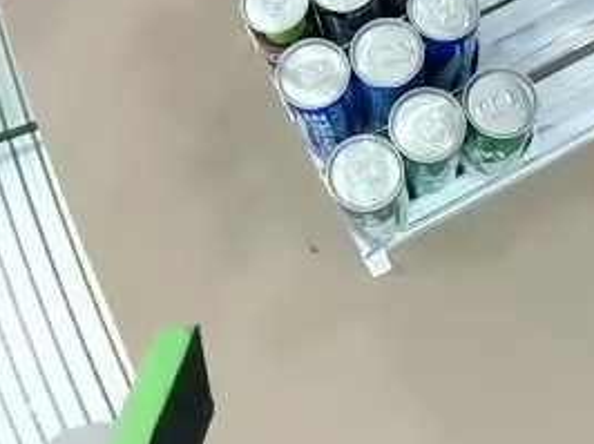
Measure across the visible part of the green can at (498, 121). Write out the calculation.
True size ≈ 4.5 cm
Endpoints: (467, 121), (534, 121)
Size in pixels = 534 − 467 = 67 px
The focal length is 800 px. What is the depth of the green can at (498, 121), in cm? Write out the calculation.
Depth = focal length × true size ÷ size in pixels = 800 × 4.5 ÷ 67 = 53.7 cm
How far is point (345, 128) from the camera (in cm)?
60.5
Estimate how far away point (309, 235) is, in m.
0.661
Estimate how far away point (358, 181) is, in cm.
52.9
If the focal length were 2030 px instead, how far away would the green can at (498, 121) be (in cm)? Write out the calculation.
Depth = focal length × true size ÷ size in pixels = 2030 × 4.5 ÷ 67 = 136.3 cm
